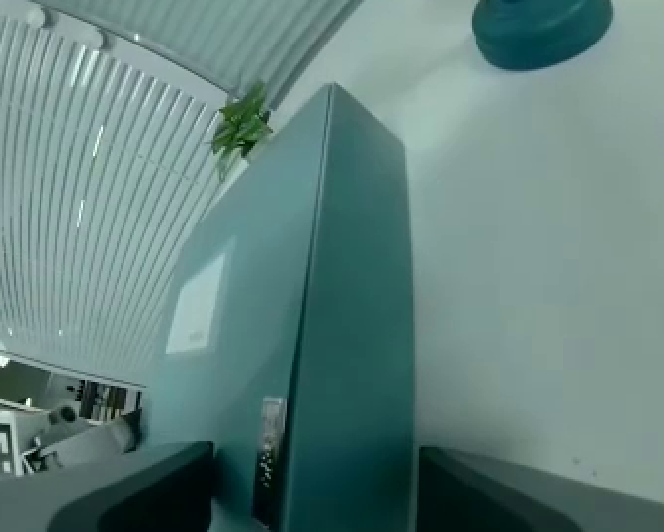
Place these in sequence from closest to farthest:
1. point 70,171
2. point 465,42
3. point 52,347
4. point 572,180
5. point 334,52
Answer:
point 572,180, point 465,42, point 334,52, point 70,171, point 52,347

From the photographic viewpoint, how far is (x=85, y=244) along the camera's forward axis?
1.715ft

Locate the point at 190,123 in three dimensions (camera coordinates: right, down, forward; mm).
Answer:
(-220, -231, 430)

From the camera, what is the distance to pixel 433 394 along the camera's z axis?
0.102 meters

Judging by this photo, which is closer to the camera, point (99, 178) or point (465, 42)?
point (465, 42)

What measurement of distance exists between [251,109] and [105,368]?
1.069 meters

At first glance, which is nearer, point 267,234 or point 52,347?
point 267,234

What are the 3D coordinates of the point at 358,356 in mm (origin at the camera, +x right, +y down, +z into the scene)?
(9, 30, 95)

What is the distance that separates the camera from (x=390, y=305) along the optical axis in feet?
0.374

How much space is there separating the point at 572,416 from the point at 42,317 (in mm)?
1055

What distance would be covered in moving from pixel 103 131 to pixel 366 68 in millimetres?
425

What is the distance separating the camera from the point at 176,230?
1.831ft

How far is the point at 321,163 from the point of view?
12.6 centimetres

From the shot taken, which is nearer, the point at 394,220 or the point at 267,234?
the point at 267,234

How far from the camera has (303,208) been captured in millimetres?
120

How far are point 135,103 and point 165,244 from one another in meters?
0.286

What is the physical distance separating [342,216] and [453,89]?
113 millimetres

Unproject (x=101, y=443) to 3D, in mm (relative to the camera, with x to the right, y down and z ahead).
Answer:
(-166, 125, 157)

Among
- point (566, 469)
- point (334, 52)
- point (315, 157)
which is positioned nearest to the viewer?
point (566, 469)

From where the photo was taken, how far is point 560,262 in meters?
0.087

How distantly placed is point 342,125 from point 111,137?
1.543ft

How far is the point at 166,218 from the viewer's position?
0.534 m

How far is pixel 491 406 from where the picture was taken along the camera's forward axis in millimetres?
86
